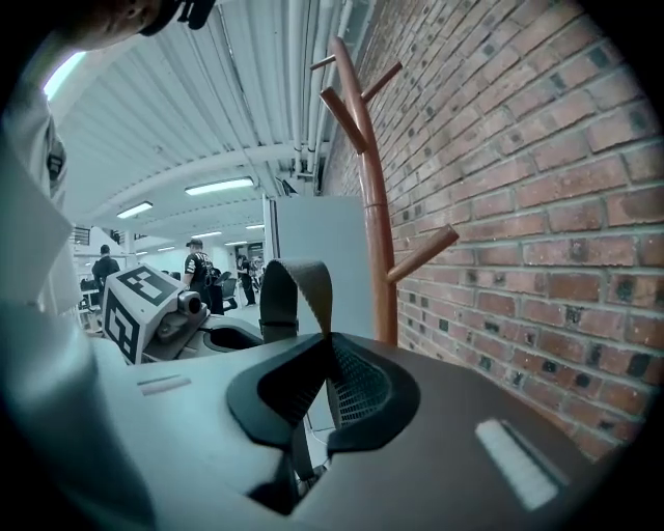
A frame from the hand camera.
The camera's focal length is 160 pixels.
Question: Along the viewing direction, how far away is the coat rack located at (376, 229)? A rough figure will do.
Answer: 0.2 meters

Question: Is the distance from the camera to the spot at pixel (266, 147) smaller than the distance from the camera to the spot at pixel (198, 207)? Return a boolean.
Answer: True

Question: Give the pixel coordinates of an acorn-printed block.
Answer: Not in frame

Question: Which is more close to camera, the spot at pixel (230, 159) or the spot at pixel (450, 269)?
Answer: The spot at pixel (450, 269)

